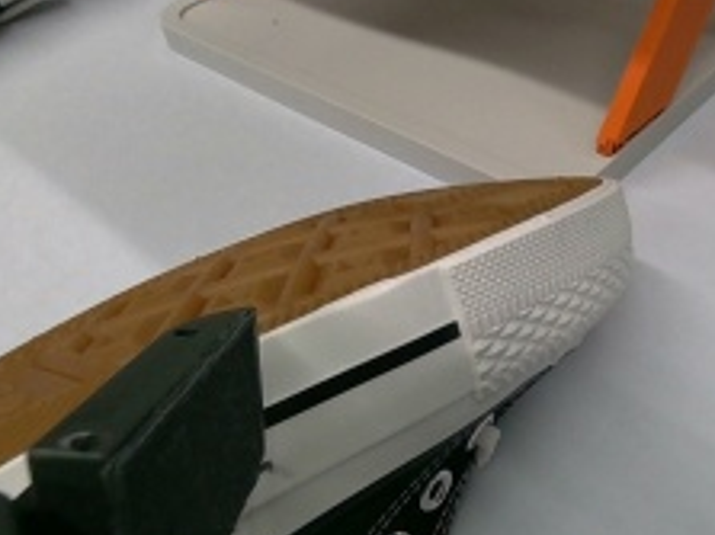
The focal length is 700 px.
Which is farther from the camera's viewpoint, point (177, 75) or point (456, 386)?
point (177, 75)

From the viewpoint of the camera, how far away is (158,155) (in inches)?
11.15

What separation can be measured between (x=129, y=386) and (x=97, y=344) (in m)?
0.06

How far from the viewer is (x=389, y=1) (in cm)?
32.9

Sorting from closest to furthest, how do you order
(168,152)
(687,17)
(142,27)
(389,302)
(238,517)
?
1. (238,517)
2. (389,302)
3. (687,17)
4. (168,152)
5. (142,27)

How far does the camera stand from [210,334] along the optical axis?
3.29 inches

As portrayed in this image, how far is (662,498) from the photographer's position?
0.15 m

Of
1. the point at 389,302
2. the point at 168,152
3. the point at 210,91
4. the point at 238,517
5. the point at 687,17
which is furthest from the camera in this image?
the point at 210,91

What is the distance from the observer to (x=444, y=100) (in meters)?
0.26

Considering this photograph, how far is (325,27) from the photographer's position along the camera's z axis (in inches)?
12.57

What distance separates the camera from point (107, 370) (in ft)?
0.35

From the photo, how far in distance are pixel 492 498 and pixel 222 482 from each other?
0.10 m

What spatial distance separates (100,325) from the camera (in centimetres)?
14.4

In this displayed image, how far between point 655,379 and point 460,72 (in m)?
0.15

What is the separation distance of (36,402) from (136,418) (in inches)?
1.82

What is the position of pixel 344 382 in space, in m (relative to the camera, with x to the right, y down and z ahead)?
(-0.002, 0.018, 0.111)

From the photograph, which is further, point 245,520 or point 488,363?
point 488,363

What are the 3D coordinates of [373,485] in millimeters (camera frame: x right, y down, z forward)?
(3, 36, 115)

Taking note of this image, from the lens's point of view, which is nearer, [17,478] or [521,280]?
[17,478]

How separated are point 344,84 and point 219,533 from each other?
0.23m

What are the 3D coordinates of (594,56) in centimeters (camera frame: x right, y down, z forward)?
(9.4, -8.4, 26.7)

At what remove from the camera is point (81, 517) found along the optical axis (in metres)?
0.06

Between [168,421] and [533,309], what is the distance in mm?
78
